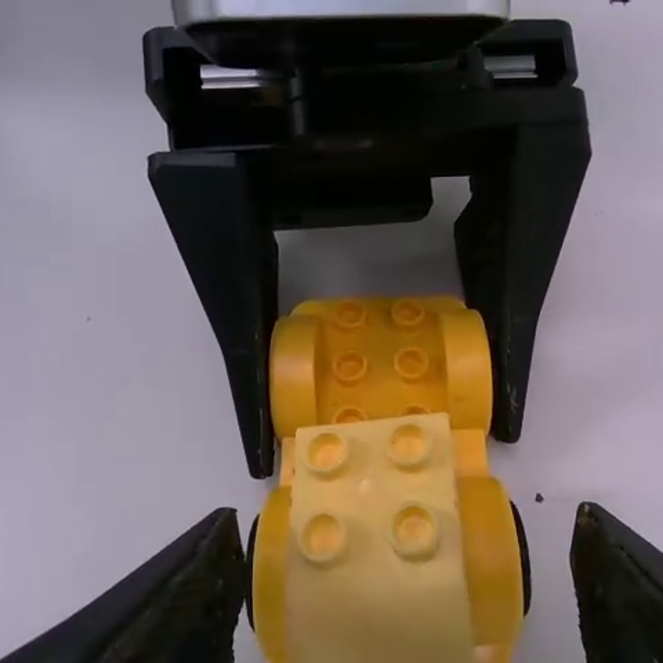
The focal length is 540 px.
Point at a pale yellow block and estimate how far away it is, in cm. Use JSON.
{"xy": [377, 593], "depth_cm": 9.8}
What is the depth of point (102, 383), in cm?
16.6
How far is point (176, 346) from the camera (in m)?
0.173
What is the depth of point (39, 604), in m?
0.135
